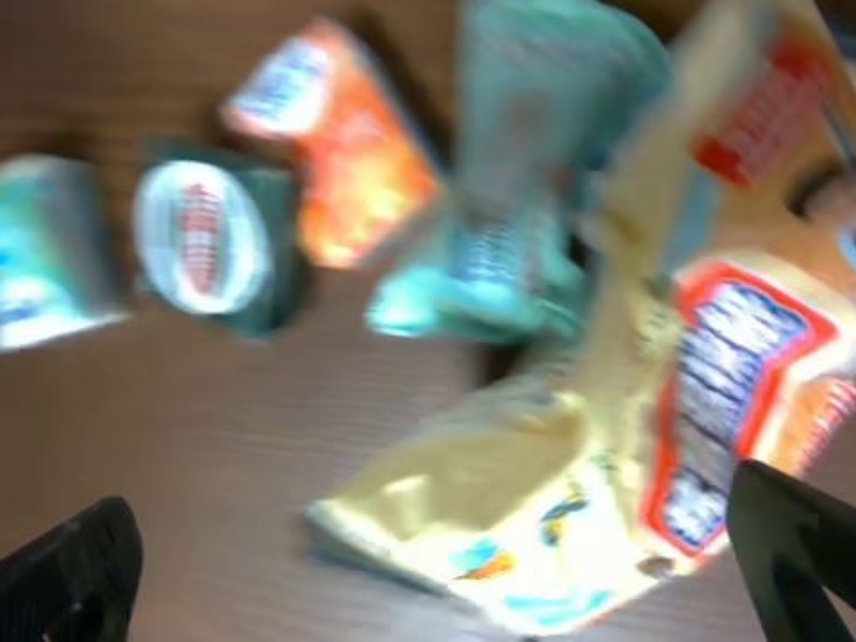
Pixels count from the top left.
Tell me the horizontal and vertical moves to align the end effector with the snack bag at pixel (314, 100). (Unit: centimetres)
3.6 centimeters to the left; 5.7 centimeters up
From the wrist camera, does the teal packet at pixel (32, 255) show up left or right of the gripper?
left
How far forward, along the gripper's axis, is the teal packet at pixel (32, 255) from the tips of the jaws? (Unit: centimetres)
approximately 15.1 centimeters
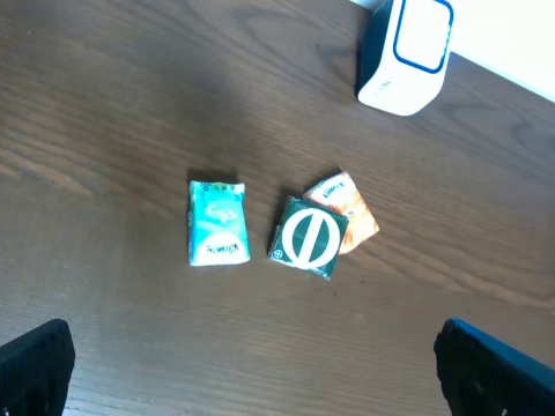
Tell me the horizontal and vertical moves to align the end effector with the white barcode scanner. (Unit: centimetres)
16.9 centimeters to the right; 5.0 centimeters up
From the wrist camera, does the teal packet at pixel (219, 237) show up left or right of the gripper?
left
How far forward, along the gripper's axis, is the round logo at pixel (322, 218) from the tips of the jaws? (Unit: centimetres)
approximately 24.8 centimeters
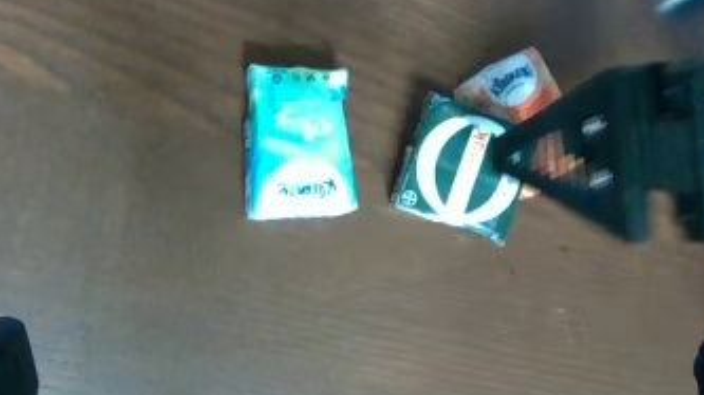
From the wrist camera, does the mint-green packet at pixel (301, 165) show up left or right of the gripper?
left
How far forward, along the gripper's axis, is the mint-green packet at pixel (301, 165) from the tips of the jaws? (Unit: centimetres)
approximately 21.7 centimeters
